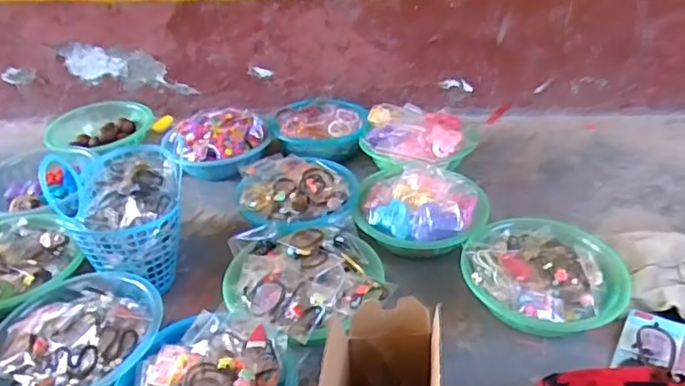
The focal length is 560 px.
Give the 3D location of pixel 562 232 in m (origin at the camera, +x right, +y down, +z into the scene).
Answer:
(0.366, 0.066, 0.938)

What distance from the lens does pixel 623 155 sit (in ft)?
4.15

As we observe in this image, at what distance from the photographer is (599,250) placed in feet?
2.91

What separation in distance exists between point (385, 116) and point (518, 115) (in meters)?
0.38

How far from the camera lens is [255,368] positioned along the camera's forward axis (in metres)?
0.71

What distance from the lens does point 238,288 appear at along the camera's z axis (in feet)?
2.77

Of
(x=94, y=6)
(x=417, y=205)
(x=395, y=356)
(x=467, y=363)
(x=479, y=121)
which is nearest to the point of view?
(x=395, y=356)

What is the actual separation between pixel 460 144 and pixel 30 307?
2.655ft

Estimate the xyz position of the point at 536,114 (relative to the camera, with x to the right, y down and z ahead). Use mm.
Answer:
(482, -195, 1398)

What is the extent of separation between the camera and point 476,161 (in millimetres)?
1241

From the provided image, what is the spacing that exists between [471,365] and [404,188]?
1.062 feet

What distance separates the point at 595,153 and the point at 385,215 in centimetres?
60.0

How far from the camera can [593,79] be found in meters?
1.39

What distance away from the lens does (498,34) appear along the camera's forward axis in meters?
1.32

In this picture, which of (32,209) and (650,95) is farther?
(650,95)

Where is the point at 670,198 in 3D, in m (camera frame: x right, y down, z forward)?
(0.646, 0.011, 1.110)

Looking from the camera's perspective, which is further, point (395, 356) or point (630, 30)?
point (630, 30)

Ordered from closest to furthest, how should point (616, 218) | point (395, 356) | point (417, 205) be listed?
point (395, 356) < point (417, 205) < point (616, 218)

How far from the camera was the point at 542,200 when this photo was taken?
114.2 centimetres

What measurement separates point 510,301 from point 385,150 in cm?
43.8

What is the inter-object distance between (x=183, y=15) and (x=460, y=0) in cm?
64.2

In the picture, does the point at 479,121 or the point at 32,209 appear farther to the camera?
the point at 479,121

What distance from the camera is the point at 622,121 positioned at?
1385 millimetres
